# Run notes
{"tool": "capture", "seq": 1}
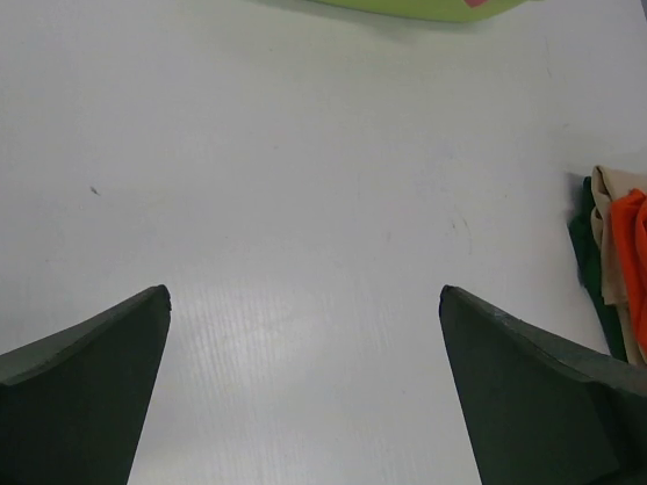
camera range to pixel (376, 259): 0.375 m.
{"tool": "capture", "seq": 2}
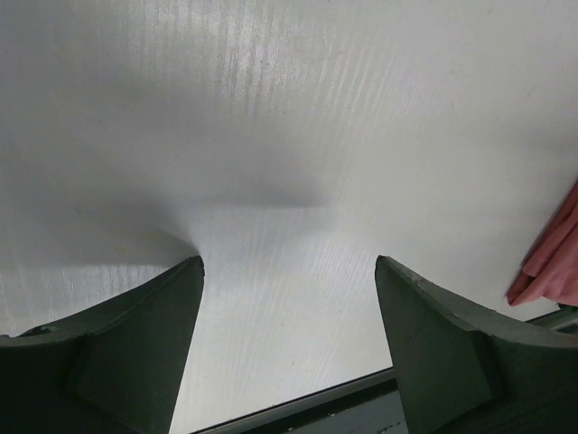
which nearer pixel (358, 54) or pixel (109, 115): Pixel (109, 115).
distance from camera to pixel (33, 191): 0.108 m.
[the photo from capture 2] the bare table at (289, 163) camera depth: 0.144 m.
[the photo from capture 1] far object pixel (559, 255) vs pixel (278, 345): Pixel (559, 255).
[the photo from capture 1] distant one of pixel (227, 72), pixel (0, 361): Pixel (227, 72).
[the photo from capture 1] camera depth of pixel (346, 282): 0.357 m.
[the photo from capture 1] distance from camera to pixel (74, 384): 0.088 m.
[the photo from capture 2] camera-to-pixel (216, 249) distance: 0.150 m.
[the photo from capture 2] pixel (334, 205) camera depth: 0.168 m.
